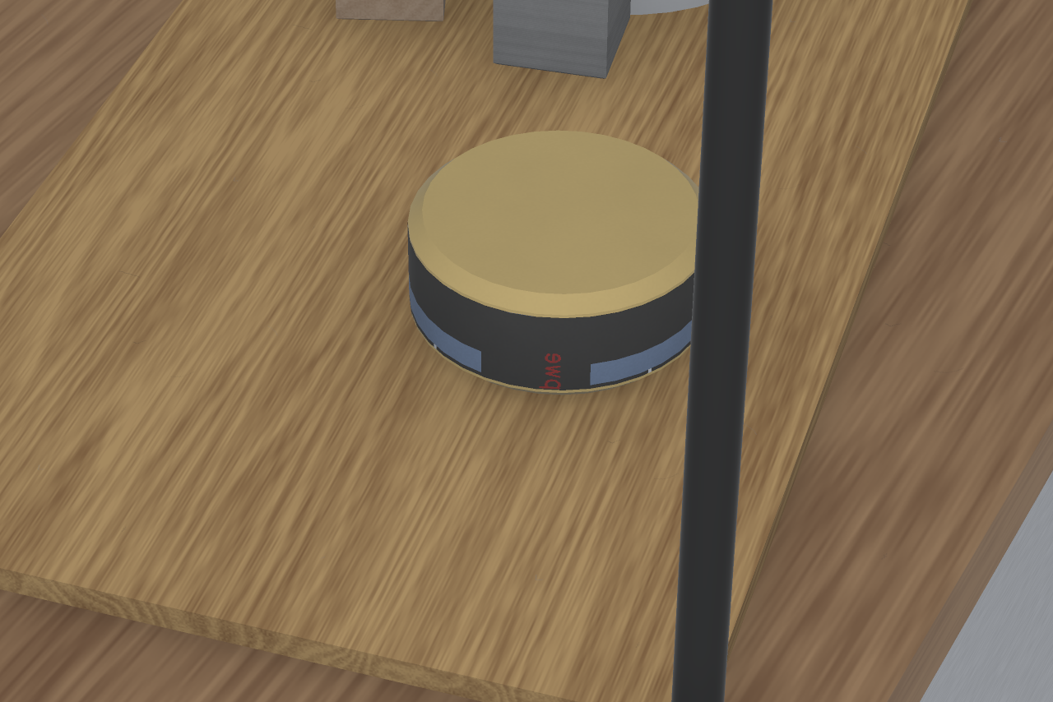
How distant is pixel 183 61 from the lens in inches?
36.75

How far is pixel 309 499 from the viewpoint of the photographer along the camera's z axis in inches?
30.35

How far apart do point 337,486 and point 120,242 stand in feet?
0.42

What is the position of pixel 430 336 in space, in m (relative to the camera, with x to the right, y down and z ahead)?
(-0.027, -0.004, 0.812)

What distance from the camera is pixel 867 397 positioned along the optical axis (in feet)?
2.68

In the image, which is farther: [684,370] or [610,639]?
[684,370]

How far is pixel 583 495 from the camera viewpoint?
77.3 centimetres

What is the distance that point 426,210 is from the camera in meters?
0.81

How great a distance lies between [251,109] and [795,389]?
0.21 metres

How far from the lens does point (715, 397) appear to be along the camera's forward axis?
2.079 ft

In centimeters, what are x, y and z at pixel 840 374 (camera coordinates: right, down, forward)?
(8.8, 0.7, 82.5)

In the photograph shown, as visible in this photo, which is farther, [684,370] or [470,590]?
[684,370]

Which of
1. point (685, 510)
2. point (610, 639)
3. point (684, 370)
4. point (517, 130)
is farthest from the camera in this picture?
point (517, 130)

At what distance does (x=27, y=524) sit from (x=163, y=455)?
0.04 m

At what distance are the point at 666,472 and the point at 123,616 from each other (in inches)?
5.83

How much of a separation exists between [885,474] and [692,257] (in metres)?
0.08

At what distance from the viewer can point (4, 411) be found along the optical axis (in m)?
0.80

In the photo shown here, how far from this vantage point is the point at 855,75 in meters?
0.93

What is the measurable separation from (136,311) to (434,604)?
5.82 inches

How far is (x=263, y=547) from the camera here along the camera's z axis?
757 millimetres

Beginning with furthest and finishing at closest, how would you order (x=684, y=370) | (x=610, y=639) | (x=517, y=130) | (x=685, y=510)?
1. (x=517, y=130)
2. (x=684, y=370)
3. (x=610, y=639)
4. (x=685, y=510)

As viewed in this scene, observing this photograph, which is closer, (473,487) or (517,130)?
(473,487)

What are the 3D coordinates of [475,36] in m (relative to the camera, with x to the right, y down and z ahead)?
(-0.017, -0.102, 0.946)
